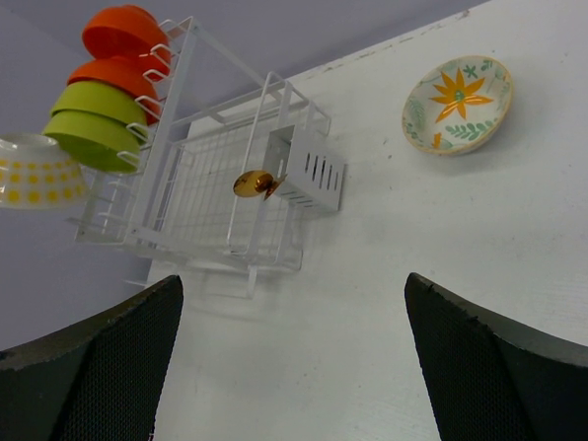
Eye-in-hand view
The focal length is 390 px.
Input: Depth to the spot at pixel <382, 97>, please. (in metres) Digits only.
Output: 0.576
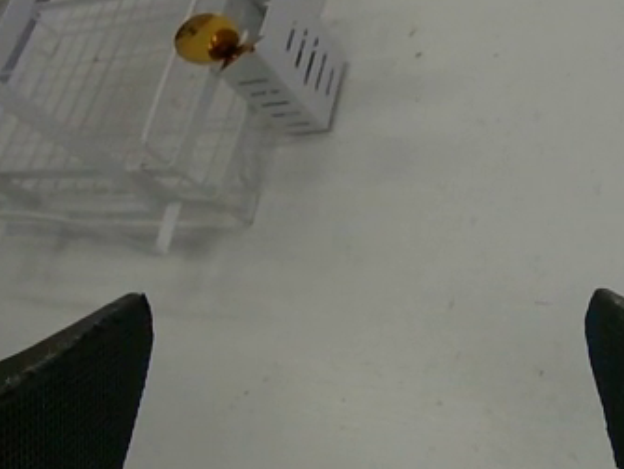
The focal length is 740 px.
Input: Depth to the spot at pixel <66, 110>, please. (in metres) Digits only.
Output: 0.847
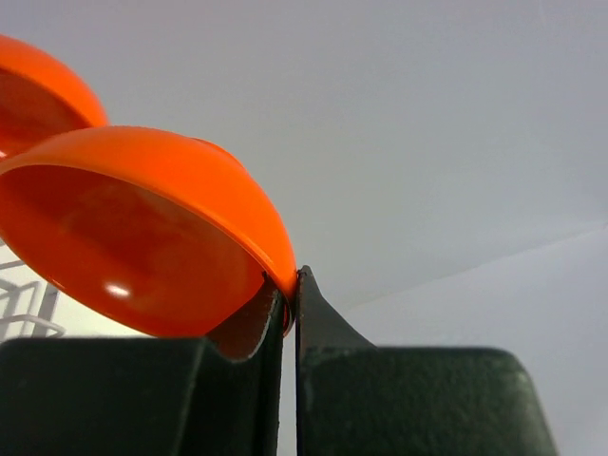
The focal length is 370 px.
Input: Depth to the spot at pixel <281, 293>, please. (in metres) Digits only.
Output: 0.117
